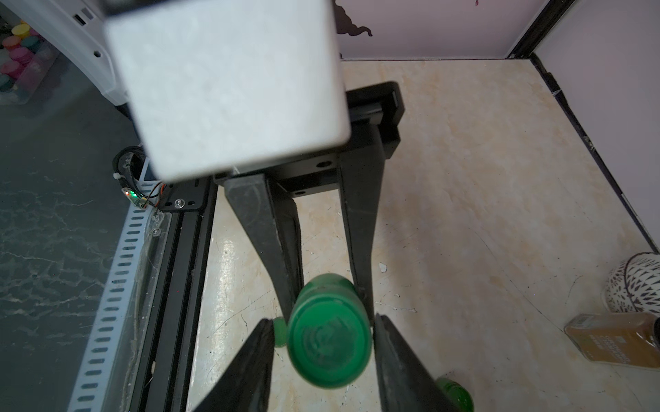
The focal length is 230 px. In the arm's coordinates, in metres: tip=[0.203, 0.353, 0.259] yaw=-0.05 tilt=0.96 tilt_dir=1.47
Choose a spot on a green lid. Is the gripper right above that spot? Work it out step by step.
Green lid: at (328, 342)
Where the gripper would land: (323, 330)
Offset right in the image: about 0.001 m
Offset up in the image: about -0.004 m
Image right, in the arm's axes = (cos(yaw), sin(yaw)) = (cos(-0.05), sin(-0.05)) = (0.999, -0.050)
Image up, in the arm's axes = (-sin(yaw), cos(yaw)) = (0.050, 0.999)
Move = offset right * image right + offset up * image up = 0.001 * (0.999, -0.050) + (-0.004) * (0.050, 0.999) = (0.001, -0.004) m
Goal = tip + move = (0.203, 0.353) + (0.001, -0.004) = (0.204, 0.349) m
Length of the move = sqrt(0.001^2 + (-0.004)^2) = 0.004 m
Lined up (within 0.02 m)? 0.004 < 0.02, so yes
